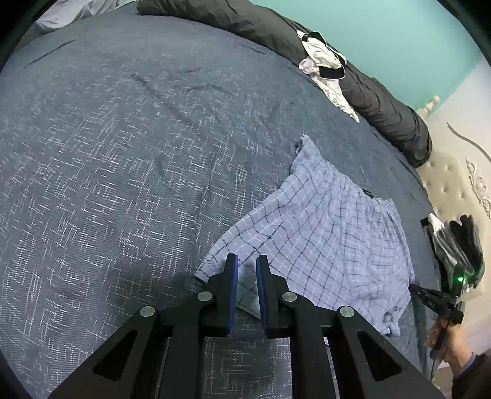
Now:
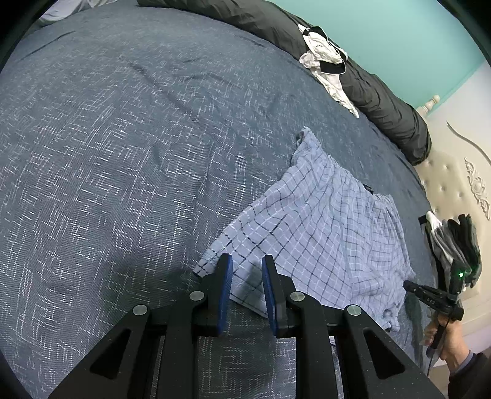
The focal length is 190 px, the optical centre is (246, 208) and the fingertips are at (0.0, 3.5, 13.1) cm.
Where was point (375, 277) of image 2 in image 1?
[374, 281]
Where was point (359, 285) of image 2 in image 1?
[358, 289]
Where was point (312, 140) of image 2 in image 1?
[311, 147]
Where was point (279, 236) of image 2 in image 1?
[277, 241]
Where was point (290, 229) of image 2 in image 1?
[287, 234]
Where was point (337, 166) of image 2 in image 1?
[336, 172]
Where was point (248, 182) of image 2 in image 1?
[248, 192]
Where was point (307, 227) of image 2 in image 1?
[304, 232]
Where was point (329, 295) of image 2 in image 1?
[327, 298]
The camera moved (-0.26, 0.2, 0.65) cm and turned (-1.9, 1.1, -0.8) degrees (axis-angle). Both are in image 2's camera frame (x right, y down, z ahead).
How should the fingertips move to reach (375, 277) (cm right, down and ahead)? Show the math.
In image 1: (374, 281)
Lens distortion: too large to triangulate
Estimated depth ≈ 18.6 cm
Right of the camera ≈ 16.3 cm
Down from the camera ≈ 8.7 cm
From the fingertips = (right, down, depth) - fingertips = (16.3, 8.7, 18.6) - (0.0, 3.5, 13.1) = (16.3, 5.2, 5.5) cm
Between the fingers? no
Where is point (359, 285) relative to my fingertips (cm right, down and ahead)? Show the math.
In image 1: (358, 289)
Lens distortion: too large to triangulate
Estimated depth ≈ 17.0 cm
Right of the camera ≈ 12.5 cm
Down from the camera ≈ 8.5 cm
From the fingertips = (right, down, depth) - fingertips = (12.5, 8.5, 17.0) - (0.0, 3.5, 13.1) = (12.5, 5.0, 3.9) cm
Between the fingers? no
